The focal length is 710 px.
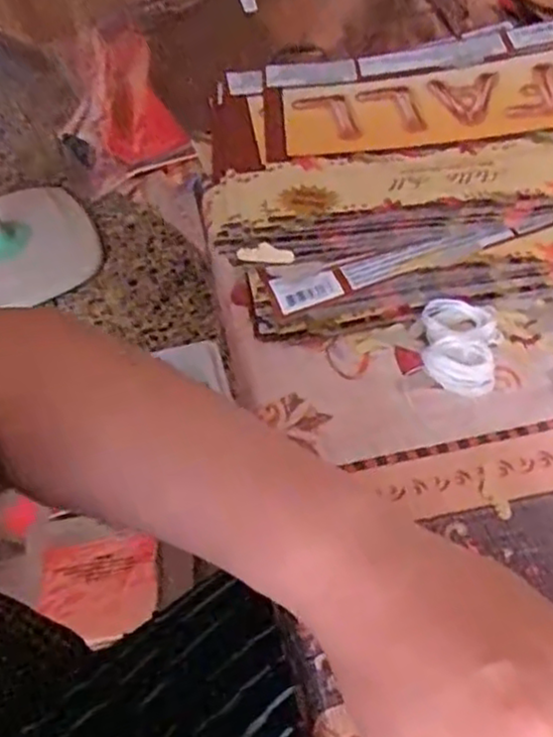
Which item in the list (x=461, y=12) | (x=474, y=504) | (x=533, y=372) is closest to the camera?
(x=474, y=504)

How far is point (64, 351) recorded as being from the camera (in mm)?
309

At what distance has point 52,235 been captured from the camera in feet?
4.790

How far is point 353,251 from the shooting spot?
13.92 inches

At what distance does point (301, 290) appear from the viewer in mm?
345

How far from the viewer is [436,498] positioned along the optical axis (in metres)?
0.302

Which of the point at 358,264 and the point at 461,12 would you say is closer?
the point at 358,264

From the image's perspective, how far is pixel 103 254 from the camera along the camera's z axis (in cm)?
146.1

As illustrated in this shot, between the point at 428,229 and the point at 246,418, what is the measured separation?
0.460 ft

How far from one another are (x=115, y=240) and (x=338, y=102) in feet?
3.303

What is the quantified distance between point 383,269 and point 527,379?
88 millimetres

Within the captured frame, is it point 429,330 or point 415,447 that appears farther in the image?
point 429,330

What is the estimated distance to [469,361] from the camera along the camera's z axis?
0.334 meters

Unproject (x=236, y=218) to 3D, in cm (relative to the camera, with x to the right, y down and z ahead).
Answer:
(-2.0, -7.7, 36.2)

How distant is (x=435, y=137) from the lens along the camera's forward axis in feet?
1.244

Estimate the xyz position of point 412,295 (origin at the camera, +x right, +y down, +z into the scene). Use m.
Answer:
(0.069, -0.037, 0.354)

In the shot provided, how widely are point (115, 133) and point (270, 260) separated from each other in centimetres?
33.7

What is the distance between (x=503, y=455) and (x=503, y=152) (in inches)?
6.64

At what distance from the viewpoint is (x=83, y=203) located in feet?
4.713

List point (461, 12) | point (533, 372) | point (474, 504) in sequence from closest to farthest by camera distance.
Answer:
point (474, 504)
point (533, 372)
point (461, 12)

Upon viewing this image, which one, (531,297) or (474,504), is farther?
(531,297)

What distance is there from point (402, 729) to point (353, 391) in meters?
0.155

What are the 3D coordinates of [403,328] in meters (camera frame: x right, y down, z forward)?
(0.065, -0.020, 0.357)
